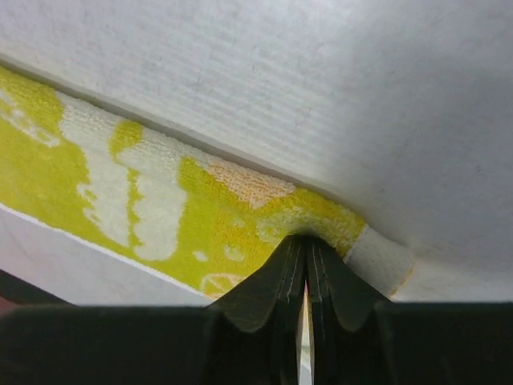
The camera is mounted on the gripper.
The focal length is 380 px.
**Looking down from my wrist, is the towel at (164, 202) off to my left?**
Yes

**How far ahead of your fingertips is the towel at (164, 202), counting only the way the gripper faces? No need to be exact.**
Around 2 cm

